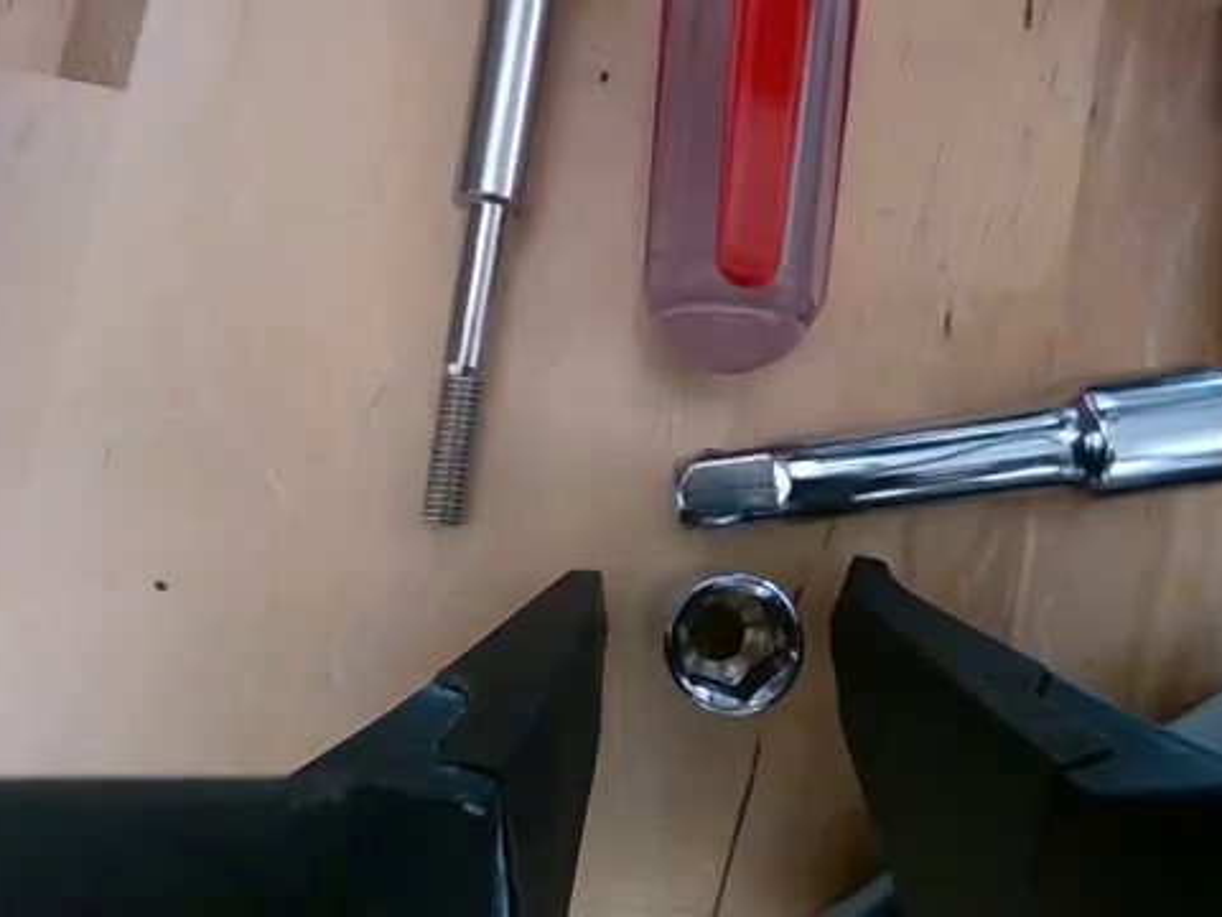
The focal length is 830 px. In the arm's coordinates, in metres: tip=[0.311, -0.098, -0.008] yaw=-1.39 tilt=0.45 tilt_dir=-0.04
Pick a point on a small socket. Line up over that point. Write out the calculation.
Small socket: at (731, 645)
Going straight down, the gripper lands at: (714, 610)
Error right in the image ≈ 0.000 m
Error up in the image ≈ -0.004 m
Image right, in the arm's axes = (cos(yaw), sin(yaw)) = (cos(-1.39), sin(-1.39)) = (0.180, -0.984)
Image up, in the arm's axes = (-sin(yaw), cos(yaw)) = (0.984, 0.180)
Move = error right × image right + error up × image up = 0.000 × (0.180, -0.984) + (-0.004) × (0.984, 0.180) = (-0.004, -0.001) m
New position = tip + move = (0.311, -0.098) + (-0.004, -0.001) = (0.307, -0.099) m
Distance to move = √((-0.004)² + (-0.001)²) = 0.004 m
Lined up before the move (within 0.02 m)? 0.004 < 0.02, so yes
